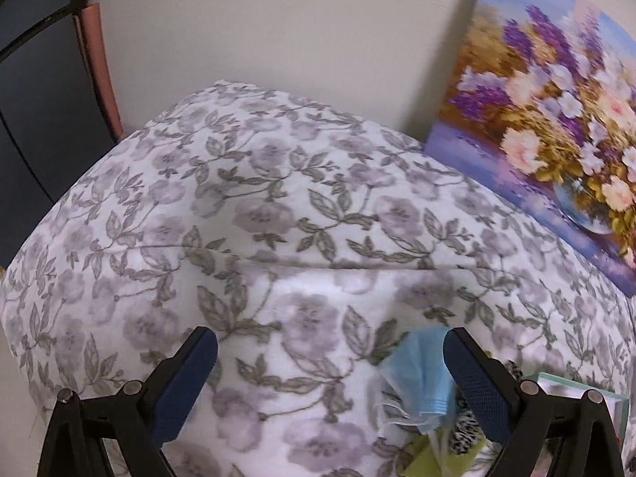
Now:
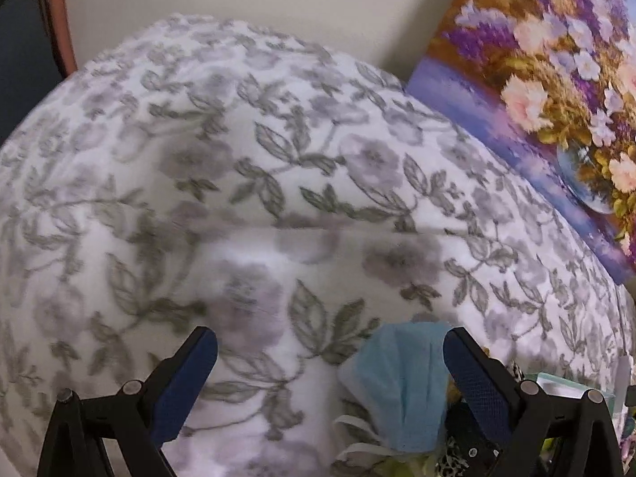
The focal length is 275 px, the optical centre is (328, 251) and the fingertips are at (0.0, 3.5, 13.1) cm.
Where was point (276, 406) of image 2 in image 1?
[333, 396]
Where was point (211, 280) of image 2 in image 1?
[286, 306]
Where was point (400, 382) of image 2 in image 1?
[421, 369]
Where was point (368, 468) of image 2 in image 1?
[401, 448]
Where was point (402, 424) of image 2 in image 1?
[423, 398]
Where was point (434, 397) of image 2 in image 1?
[445, 376]
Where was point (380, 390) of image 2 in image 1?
[407, 377]
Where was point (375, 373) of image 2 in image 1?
[403, 365]
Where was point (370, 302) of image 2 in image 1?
[401, 321]
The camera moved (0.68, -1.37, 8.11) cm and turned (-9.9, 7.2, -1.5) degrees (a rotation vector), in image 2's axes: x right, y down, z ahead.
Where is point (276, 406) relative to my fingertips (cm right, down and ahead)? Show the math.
Match in image 1: (333, 396)
Lens distortion: large, but it has little effect on this depth
With the camera's turn undone = (333, 396) rotated by (9.9, -7.2, 1.5) degrees = (296, 340)
Disparity in y = 340 − 406 = -66 px
Pixels from centre = 340 − 251 = 89 px
Depth = (focal length × move down − pixels from centre × move ahead) ÷ disparity = (275 × (-1.37) − 89 × 8.11) ÷ (-66) = (-376.75 − 721.79) ÷ (-66) = -1098.54 ÷ (-66) = 16.6 cm
Right of the camera ≈ -3.6 cm
Down from the camera ≈ 10.6 cm
From the fingertips = (right, down, depth) − fingertips = (-3.6, 10.6, 16.6) − (0.0, 3.5, 13.1) = (-3.6, 7.1, 3.5) cm
Would the fingertips close on that exact spot? no
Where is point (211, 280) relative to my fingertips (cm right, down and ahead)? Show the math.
Match in image 1: (286, 306)
Lens distortion: too large to triangulate
Depth ≈ 18.1 cm
Right of the camera ≈ -8.2 cm
Down from the camera ≈ 2.0 cm
From the fingertips = (right, down, depth) − fingertips = (-8.2, 2.0, 18.1) − (0.0, 3.5, 13.1) = (-8.2, -1.5, 5.0) cm
Would the fingertips close on that exact spot? no
